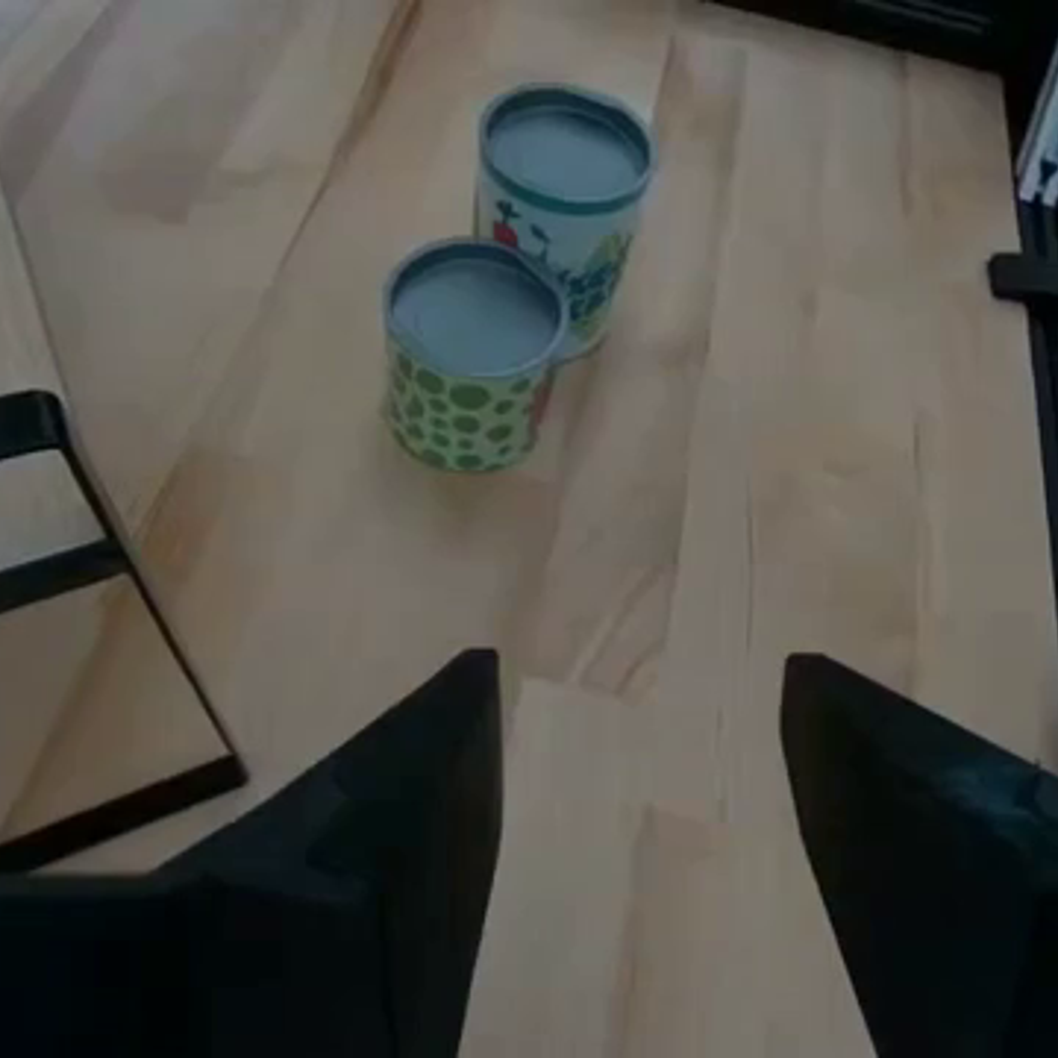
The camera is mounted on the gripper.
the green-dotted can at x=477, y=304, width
Around 2.2 in across.
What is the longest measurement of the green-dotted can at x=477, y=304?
3.2 in, roughly.
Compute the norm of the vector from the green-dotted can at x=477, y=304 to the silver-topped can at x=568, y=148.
Close to 2.6 in.
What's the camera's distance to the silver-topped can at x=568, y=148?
Its depth is about 13.4 in.
